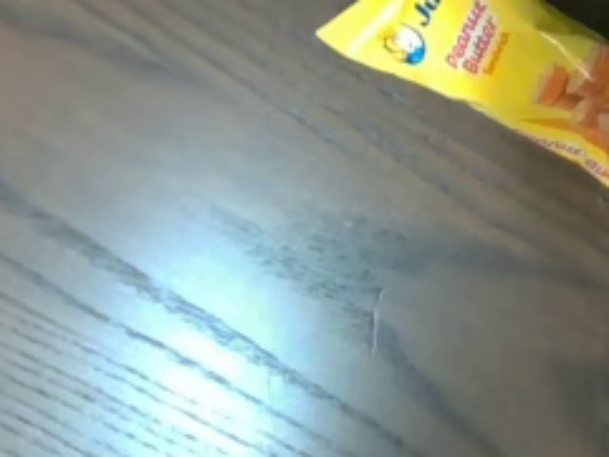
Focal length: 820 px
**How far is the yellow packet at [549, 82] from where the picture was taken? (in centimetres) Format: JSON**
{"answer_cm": 21.6}

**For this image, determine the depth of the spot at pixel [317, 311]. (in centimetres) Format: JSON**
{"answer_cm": 27.4}

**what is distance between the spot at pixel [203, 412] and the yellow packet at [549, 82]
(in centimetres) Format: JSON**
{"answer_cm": 15.9}

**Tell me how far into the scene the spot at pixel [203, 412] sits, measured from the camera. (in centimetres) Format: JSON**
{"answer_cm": 28.5}

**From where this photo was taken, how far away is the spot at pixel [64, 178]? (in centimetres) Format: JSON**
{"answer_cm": 28.1}

